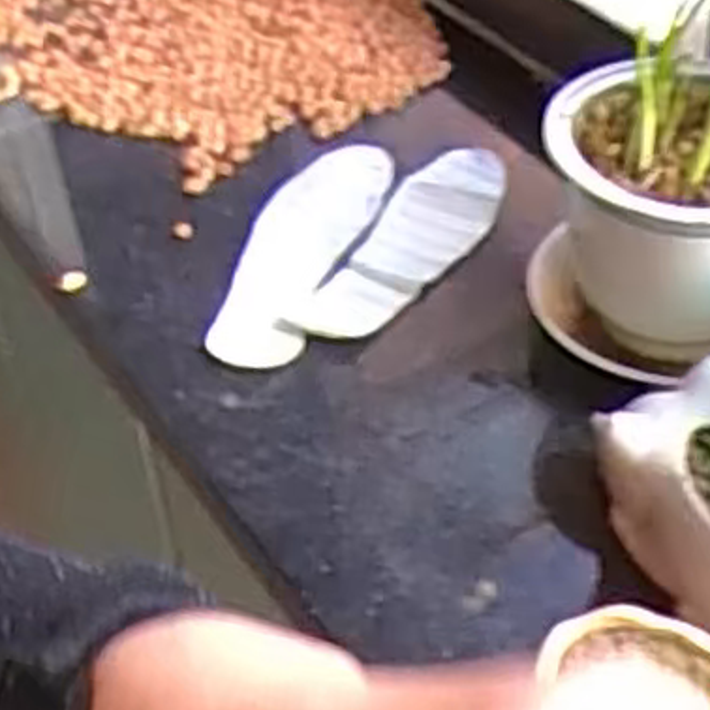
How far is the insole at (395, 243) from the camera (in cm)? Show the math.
Edges: (493, 152), (309, 336)
Physical span ≈ 16.3 cm
Span in the image = √((493 − 309)² + (336 − 152)²) = 260 px
Focal length ≈ 1290 px
Distance from the camera = focal length × physical span / span in the image = 1290 × 16.3 / 260 = 80.9 cm
